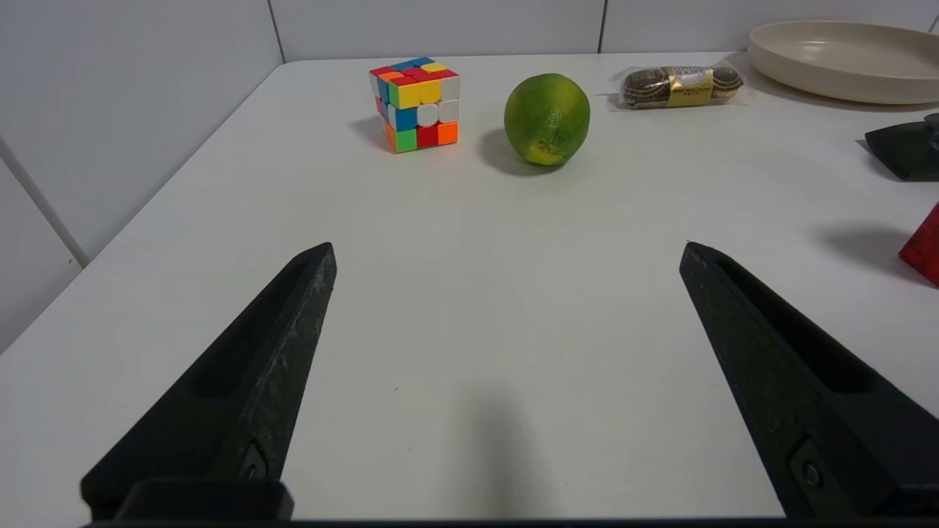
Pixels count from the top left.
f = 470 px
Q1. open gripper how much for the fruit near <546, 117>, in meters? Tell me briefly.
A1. The fruit near <546, 117> is approximately 0.063 m in width.

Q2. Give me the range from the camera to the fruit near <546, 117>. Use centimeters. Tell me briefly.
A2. In camera coordinates, the fruit near <546, 117> has a depth of 33.2 cm.

